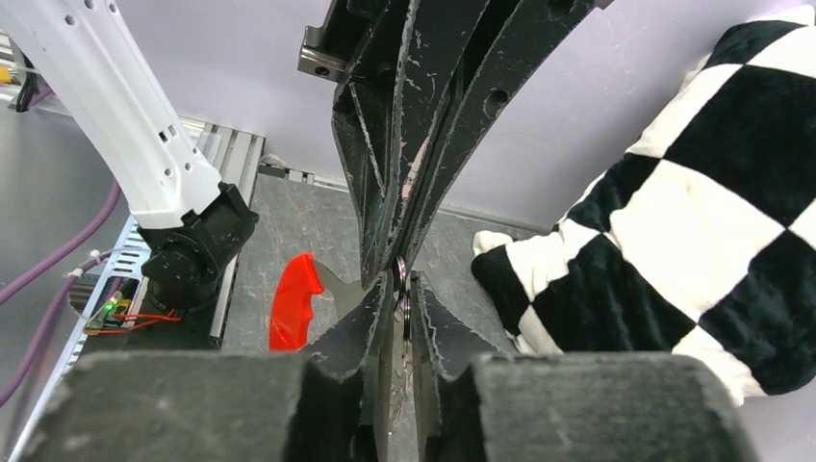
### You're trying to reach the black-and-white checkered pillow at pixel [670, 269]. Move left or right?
right

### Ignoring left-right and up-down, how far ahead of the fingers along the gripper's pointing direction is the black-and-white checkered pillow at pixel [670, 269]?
18.6 cm

